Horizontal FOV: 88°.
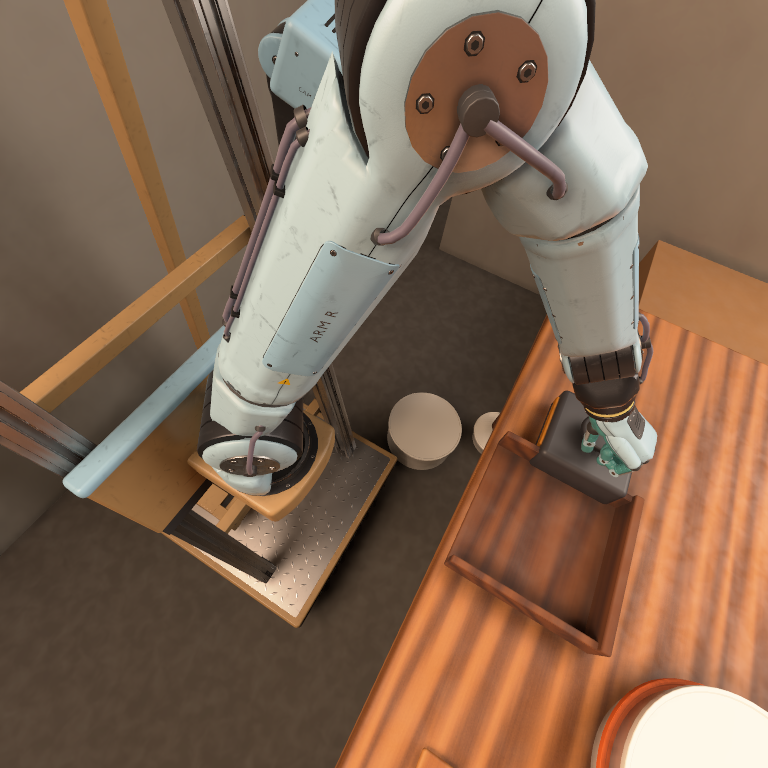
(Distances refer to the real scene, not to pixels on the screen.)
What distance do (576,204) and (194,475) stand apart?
595 mm

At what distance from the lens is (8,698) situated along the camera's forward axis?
41.52 inches

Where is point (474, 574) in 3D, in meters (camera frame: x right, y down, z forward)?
(0.131, 0.277, 0.575)

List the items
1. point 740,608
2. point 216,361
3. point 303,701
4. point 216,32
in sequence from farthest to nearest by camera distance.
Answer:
point 303,701, point 740,608, point 216,32, point 216,361

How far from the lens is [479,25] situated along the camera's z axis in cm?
14.2

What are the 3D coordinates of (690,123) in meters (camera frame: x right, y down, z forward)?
(0.948, -0.806, 1.225)

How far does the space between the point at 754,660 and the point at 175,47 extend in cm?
166.7

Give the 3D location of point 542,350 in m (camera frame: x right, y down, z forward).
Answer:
(0.343, -0.072, 0.856)

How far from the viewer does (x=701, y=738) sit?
463 millimetres

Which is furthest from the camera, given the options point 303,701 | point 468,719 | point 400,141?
point 303,701

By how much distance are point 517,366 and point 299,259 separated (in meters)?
1.626

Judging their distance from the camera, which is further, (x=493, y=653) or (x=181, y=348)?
(x=181, y=348)

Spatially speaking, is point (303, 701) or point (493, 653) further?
point (303, 701)

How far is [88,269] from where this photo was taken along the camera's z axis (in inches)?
40.65

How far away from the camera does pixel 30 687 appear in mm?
1069

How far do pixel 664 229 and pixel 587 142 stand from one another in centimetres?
164.9

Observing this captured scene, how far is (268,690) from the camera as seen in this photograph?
1.109 m

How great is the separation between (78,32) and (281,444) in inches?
23.50

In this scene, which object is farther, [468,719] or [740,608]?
[740,608]

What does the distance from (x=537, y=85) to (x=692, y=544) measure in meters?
0.795

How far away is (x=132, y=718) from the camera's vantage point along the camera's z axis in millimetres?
1056

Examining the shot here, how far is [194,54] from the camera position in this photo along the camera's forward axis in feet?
1.456

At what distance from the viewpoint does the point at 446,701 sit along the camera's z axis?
538 millimetres
